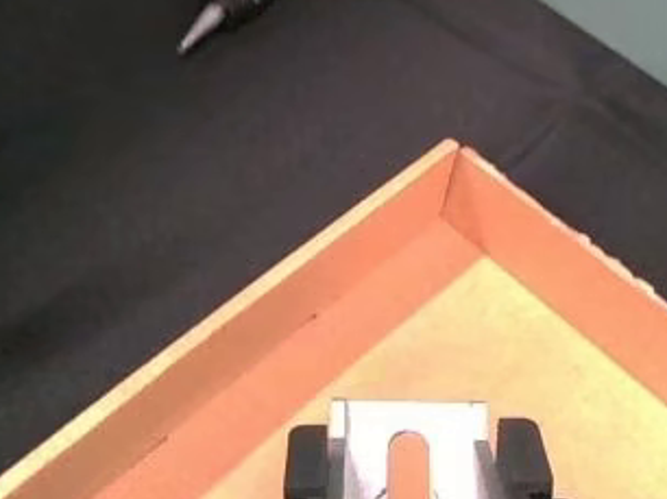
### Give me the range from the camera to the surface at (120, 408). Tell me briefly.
I'd estimate 0.241 metres.

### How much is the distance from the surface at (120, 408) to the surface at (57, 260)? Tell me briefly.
approx 0.087 metres

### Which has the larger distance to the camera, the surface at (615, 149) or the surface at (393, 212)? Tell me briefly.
The surface at (615, 149) is further away.

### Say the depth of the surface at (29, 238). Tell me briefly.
That's 0.311 metres.

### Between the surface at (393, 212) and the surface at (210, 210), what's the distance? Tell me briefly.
It comes to 0.073 metres.

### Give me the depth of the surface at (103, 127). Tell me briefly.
It's roughly 0.341 metres from the lens.

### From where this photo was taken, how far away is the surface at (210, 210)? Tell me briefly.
Approximately 0.324 metres.

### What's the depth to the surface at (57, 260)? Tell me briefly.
Somewhere near 0.307 metres.

